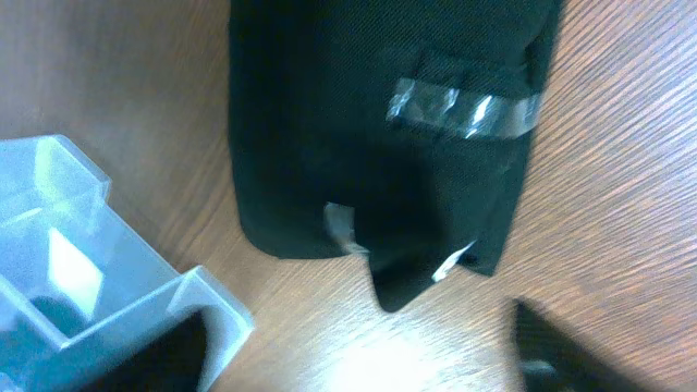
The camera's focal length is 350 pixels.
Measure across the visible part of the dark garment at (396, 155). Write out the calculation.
Actual size ≈ 16.2 cm
Edge pixels: (232, 155), (527, 155)
Size in pixels = 527 − 232 = 295 px
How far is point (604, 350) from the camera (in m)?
0.176
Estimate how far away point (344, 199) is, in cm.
19.0
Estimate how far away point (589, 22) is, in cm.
13.0
